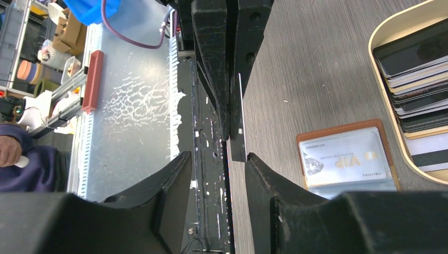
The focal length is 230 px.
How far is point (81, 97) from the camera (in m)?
0.729
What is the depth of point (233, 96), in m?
0.191
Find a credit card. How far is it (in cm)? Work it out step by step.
Pixel: (343, 157)
Endpoints: (339, 133), (348, 182)
Apparent size = √((348 − 339)² + (182 − 133)²) = 50 px
True size ≈ 6.1 cm
Distance = focal length × true size ÷ apparent size = 230 × 6.1 ÷ 50 = 28.1 cm
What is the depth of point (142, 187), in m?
0.088
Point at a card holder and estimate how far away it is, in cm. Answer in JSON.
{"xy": [364, 124], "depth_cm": 28.2}
